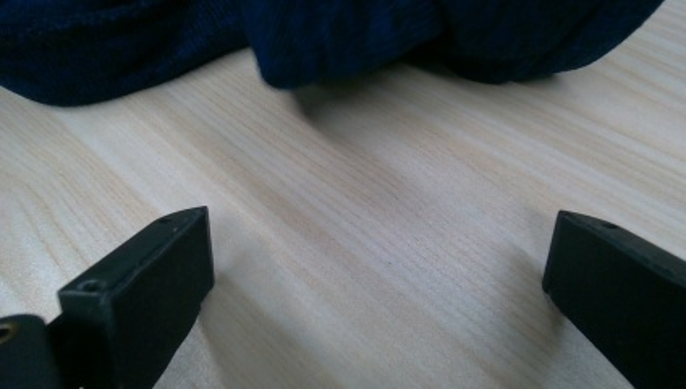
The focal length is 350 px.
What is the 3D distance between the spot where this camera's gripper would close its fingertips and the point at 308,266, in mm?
26

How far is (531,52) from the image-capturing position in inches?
4.26

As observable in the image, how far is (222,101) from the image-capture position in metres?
0.129

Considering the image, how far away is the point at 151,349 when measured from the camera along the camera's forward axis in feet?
0.187

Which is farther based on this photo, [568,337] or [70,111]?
[70,111]

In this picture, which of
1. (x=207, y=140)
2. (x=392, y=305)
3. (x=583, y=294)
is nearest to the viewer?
(x=583, y=294)

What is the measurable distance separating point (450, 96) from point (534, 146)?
3.4cm

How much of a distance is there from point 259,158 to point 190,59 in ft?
0.165

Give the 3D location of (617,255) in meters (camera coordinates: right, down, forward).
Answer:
(0.052, 0.012, 0.066)

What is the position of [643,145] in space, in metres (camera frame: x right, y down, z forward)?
(0.103, -0.017, 0.120)

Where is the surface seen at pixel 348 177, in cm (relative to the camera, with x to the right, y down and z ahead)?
(0.2, -0.5, 11.4)

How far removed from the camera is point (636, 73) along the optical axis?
0.135 m

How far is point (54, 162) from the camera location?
117mm

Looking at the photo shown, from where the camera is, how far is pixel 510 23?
9.6 centimetres

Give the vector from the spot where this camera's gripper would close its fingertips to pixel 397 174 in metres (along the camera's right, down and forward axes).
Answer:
(0.009, -0.013, 0.002)

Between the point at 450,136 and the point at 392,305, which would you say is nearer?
the point at 392,305

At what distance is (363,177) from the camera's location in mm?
114

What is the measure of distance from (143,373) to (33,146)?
0.107m

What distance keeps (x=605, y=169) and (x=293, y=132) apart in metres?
0.105

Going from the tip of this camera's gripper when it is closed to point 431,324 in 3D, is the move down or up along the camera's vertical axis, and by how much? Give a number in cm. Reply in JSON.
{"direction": "down", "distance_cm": 2.8}

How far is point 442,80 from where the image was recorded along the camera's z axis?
0.438ft

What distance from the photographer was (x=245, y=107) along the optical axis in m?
0.127

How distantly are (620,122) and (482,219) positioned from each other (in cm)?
6.7

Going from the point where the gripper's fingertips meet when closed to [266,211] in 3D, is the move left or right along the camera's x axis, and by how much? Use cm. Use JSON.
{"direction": "left", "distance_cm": 3.2}

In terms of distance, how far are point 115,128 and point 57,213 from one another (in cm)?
3.4

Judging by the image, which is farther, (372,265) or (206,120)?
(206,120)

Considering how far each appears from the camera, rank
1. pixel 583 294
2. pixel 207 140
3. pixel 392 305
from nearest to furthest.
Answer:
pixel 583 294 → pixel 392 305 → pixel 207 140
